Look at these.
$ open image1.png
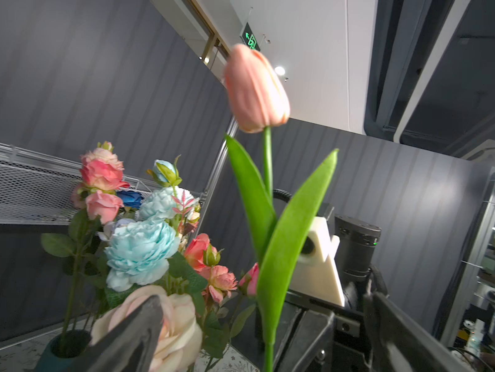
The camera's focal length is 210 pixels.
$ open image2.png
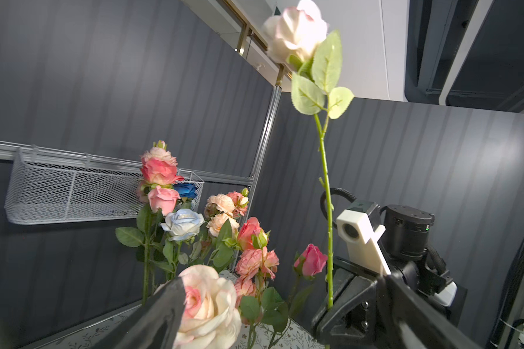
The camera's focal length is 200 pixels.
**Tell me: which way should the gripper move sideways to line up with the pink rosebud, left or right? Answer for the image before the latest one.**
left

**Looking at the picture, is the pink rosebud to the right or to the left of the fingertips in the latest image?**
left

